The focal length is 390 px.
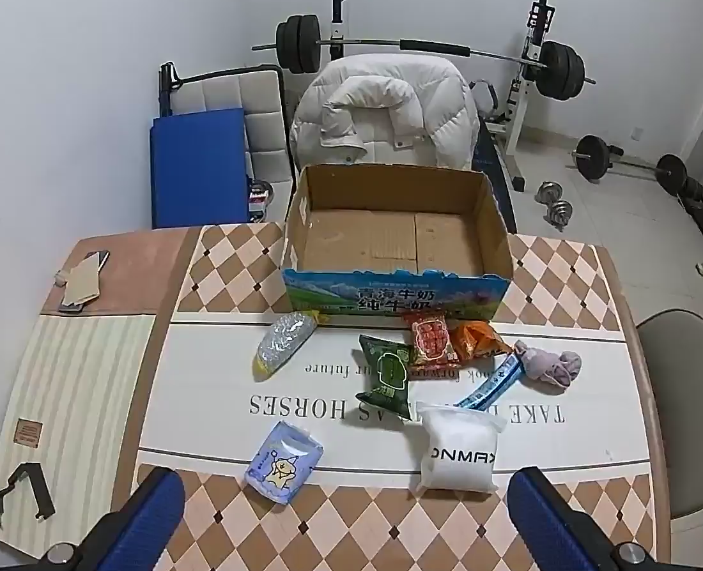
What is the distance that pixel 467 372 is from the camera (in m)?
0.51

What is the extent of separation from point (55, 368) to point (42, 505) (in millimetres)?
238

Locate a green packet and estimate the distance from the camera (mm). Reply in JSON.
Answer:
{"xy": [386, 374], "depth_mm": 465}

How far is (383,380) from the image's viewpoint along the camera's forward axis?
0.46 metres

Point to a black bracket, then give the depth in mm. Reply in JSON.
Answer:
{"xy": [41, 491], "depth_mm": 380}

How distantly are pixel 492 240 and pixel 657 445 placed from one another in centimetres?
42.0

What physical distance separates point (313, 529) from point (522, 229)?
1558 millimetres

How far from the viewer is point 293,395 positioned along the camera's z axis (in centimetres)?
49.4

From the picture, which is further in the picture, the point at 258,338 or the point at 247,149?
the point at 247,149

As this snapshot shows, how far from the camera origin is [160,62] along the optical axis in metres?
0.92

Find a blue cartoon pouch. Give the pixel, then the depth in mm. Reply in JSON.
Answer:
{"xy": [284, 462], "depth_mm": 413}

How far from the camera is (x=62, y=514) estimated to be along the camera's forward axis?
0.37 m

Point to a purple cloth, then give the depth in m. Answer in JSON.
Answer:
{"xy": [551, 365], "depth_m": 0.475}

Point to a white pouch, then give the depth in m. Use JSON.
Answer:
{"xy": [458, 457], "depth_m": 0.391}

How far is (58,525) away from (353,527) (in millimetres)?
432

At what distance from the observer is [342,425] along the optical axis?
46.8cm

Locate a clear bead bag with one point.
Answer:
(282, 342)

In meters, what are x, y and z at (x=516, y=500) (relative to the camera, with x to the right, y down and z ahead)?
(0.050, 0.062, 0.096)

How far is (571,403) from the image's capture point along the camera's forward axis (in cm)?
47.6

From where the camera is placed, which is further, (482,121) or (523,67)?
(482,121)

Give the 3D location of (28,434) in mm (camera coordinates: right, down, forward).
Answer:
(-533, 214, 443)

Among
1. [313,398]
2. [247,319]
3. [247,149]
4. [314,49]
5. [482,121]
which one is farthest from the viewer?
[482,121]

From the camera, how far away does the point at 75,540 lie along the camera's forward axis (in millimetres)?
351
